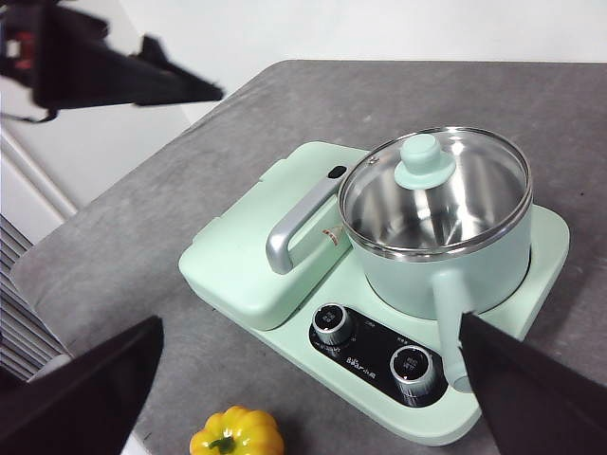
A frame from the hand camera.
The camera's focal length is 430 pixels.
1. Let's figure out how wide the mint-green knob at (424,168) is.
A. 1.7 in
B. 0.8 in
A
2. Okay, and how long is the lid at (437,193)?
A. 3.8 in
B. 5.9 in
B
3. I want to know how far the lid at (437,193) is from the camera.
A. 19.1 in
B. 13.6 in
B
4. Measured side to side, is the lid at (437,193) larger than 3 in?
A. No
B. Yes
B
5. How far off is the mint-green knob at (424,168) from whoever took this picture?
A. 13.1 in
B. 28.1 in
A
